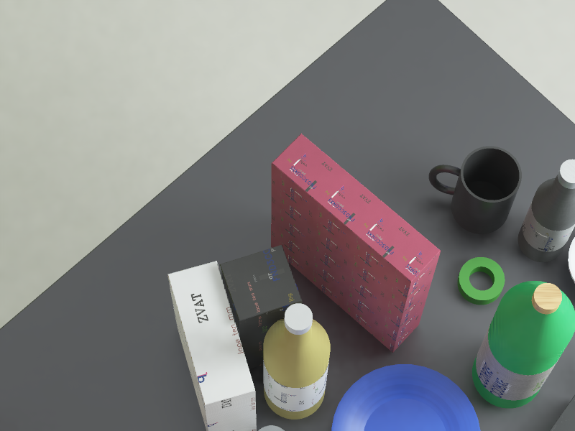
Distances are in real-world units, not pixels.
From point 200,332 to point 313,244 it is 0.19 metres.
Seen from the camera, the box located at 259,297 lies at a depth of 1.80 metres.
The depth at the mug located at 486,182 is 2.08 metres.
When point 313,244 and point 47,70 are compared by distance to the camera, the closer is point 313,244.
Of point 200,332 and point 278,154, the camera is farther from point 278,154.
